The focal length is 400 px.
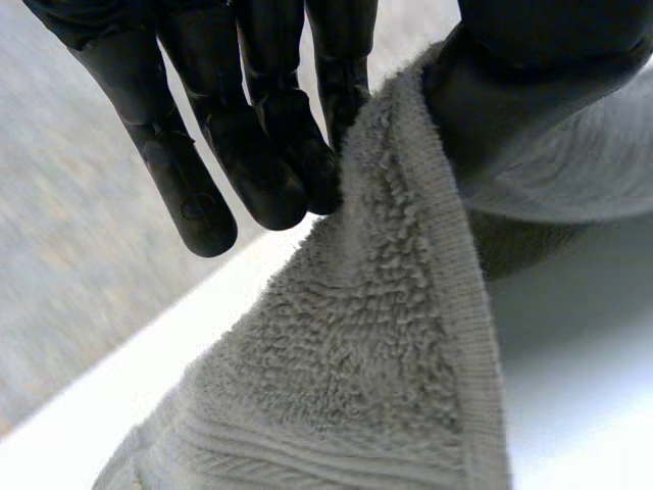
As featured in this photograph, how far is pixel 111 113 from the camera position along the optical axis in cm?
52.1

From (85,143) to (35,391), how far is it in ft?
1.059

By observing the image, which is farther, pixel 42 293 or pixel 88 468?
pixel 42 293

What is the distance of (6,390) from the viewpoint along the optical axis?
49.0cm

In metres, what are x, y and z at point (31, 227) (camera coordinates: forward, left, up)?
(0.487, 0.364, 0.026)

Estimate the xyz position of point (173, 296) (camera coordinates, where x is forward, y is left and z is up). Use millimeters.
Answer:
(583, 224, -70)

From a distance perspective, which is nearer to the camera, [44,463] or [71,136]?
[44,463]

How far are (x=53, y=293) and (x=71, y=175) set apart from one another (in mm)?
153

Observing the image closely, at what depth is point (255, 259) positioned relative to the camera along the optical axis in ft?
1.898

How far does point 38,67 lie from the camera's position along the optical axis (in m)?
0.476

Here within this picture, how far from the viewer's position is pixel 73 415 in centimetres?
45.1

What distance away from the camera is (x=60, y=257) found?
0.506 m

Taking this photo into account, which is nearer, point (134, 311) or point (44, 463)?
point (44, 463)

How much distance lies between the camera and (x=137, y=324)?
560 mm

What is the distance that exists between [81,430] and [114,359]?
118 millimetres

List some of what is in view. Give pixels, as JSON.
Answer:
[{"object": "towel", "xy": [378, 388]}]

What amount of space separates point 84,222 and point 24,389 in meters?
0.222

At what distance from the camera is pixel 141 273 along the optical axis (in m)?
0.558
